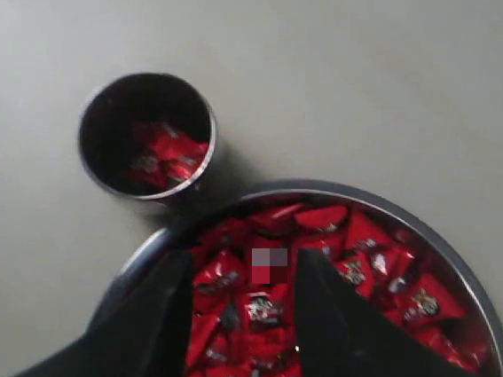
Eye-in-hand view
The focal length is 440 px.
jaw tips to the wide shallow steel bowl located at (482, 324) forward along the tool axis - 9.3 cm
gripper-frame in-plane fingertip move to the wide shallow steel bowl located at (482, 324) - right: 13.0 cm and down: 9.5 cm
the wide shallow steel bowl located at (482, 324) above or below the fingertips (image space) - below
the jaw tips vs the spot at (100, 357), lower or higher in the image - higher
